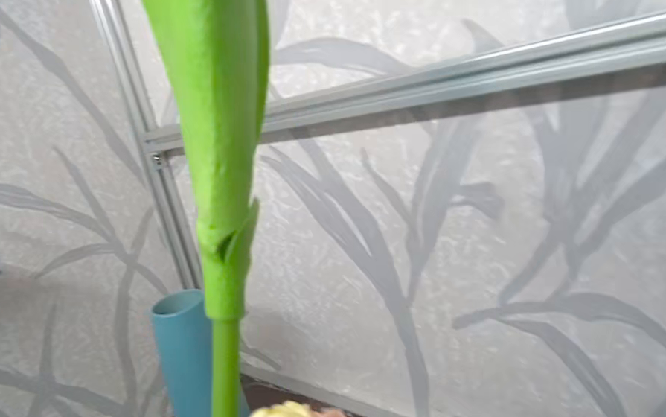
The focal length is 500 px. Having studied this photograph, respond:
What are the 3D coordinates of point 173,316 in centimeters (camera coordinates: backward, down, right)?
(-56.1, 11.8, -19.0)

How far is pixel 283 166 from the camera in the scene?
66.8 cm

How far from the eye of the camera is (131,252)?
30.67 inches

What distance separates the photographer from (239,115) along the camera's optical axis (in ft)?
0.238

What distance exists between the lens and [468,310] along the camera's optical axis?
0.594 metres

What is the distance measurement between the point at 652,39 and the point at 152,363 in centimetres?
74.9

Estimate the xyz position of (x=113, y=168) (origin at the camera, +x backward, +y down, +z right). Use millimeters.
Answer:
(-754, -61, -355)

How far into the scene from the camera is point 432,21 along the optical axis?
1.657 feet

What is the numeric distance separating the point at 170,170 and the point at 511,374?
1.804 ft

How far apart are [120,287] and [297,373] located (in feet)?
1.031

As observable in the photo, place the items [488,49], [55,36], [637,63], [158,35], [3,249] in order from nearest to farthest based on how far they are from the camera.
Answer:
[158,35] < [637,63] < [488,49] < [3,249] < [55,36]

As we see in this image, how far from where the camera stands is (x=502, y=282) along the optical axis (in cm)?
56.1

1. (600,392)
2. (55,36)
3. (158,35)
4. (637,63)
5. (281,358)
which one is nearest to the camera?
(158,35)

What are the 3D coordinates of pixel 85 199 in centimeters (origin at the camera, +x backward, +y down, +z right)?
(-71.7, -1.4, -38.6)

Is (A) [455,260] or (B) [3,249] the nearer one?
(A) [455,260]

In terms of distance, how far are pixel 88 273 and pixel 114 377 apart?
170mm

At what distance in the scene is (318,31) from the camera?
0.570 m

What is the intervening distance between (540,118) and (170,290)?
2.011ft

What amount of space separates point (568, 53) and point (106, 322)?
2.225 ft

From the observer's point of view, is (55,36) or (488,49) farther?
(55,36)

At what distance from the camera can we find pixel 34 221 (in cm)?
65.4

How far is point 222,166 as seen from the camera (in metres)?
0.073
